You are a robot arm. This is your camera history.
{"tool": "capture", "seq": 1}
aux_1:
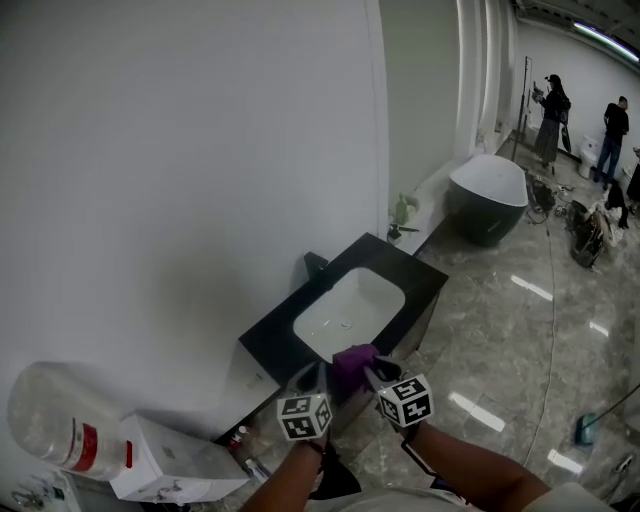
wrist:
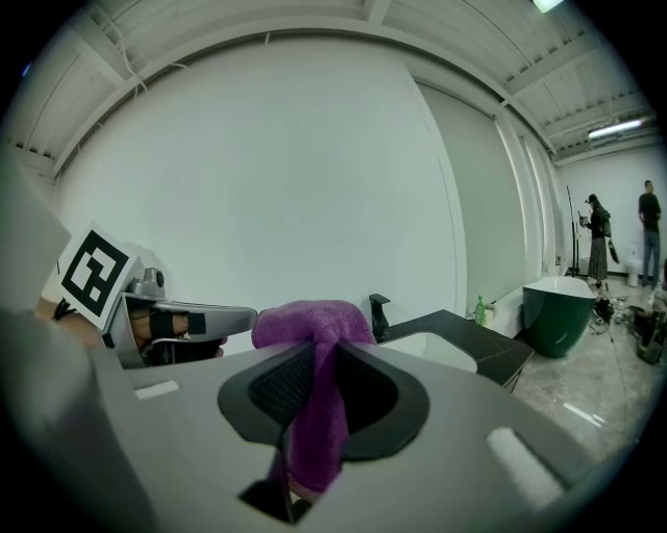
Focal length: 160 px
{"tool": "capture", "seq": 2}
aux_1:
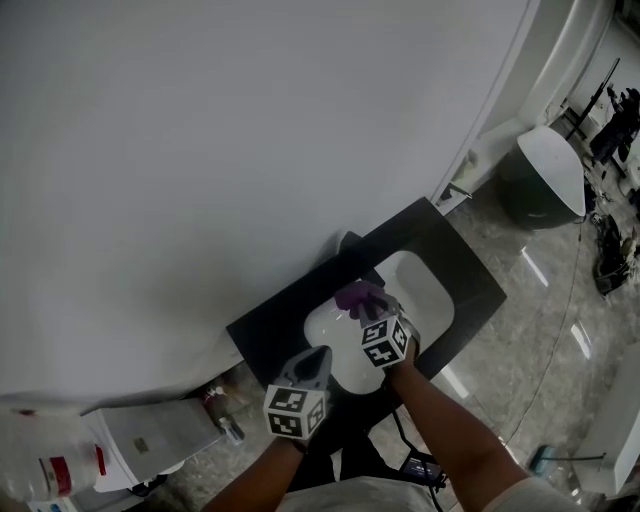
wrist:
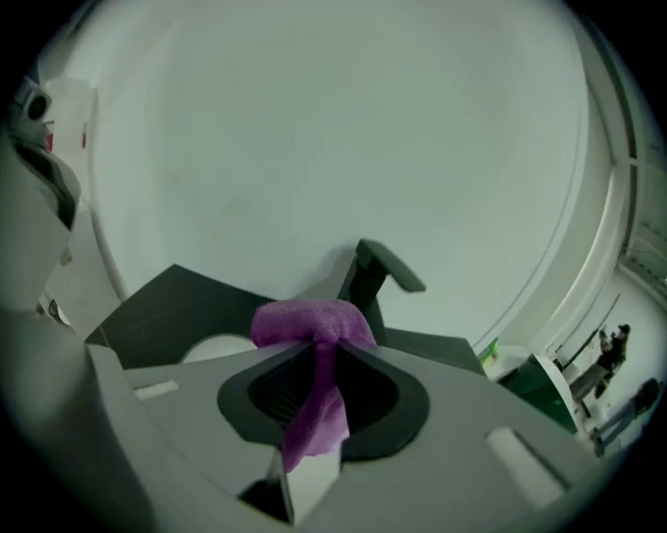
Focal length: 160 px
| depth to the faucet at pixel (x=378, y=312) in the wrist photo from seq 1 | 0.591 m |
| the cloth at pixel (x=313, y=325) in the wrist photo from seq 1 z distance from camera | 0.107 m |
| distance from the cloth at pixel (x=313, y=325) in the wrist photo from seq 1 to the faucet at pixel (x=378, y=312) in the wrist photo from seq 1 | 0.541 m |
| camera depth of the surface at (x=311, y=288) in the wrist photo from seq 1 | 0.634 m |
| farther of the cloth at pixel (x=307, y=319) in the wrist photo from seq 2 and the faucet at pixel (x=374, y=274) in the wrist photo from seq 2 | The faucet |
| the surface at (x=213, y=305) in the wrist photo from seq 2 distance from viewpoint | 0.259 m |
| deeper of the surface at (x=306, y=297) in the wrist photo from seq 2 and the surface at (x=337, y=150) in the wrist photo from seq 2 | The surface at (x=306, y=297) in the wrist photo from seq 2 |
